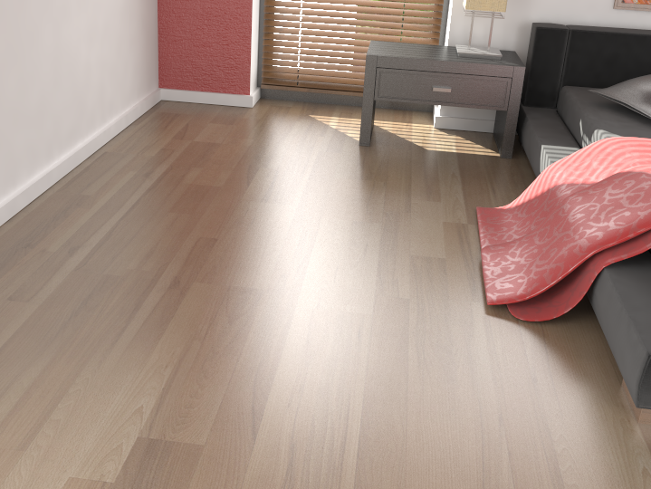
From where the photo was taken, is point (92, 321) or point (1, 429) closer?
point (1, 429)

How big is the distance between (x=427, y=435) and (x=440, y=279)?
2.57ft

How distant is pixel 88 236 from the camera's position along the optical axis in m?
2.60

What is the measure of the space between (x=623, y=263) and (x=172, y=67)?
2.77m

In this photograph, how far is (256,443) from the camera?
1.70 m

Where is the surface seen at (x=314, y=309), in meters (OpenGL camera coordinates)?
(-0.03, -0.18, -2.25)

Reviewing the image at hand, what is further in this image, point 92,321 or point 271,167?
point 271,167

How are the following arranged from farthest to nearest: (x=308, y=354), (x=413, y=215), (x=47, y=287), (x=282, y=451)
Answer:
(x=413, y=215)
(x=47, y=287)
(x=308, y=354)
(x=282, y=451)

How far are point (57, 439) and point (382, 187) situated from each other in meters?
1.84

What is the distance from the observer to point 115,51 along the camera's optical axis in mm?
3564

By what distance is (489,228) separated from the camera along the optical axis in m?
2.83

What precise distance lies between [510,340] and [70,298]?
1205 mm

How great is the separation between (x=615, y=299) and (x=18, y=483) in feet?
4.73

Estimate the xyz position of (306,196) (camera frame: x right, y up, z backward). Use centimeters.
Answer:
(-7, 18, -306)

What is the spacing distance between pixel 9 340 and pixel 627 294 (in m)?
1.55

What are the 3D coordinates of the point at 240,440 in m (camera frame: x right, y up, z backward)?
(-0.18, -0.41, -1.71)

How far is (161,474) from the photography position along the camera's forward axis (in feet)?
5.23

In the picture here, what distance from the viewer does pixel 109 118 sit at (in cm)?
358

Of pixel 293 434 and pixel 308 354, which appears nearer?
pixel 293 434

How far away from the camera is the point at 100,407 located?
5.83ft

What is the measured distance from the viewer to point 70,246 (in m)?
2.52

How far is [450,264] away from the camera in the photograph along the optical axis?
258 centimetres

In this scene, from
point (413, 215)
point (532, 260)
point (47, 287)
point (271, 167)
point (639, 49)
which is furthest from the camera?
point (639, 49)
